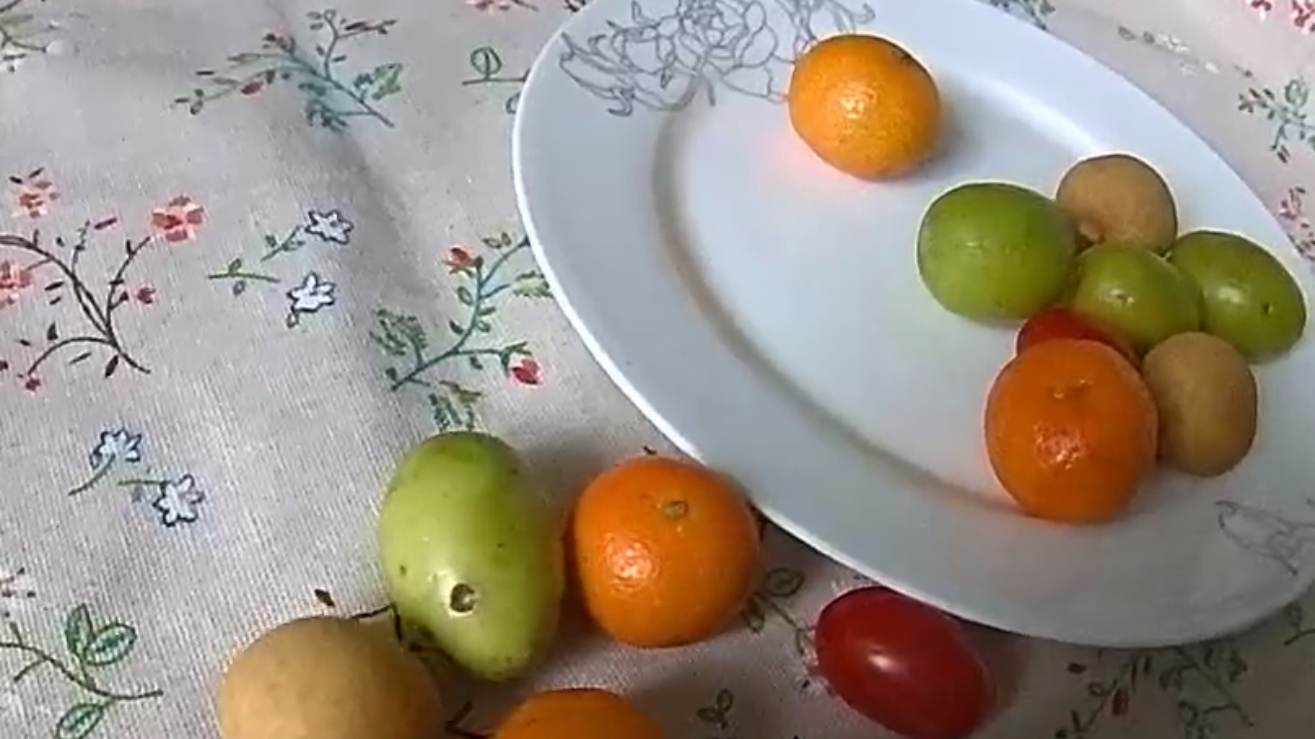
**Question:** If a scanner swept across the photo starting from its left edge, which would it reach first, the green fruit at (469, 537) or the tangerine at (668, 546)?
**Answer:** the green fruit

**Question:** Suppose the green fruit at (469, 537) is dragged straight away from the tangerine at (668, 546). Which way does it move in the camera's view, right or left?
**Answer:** left

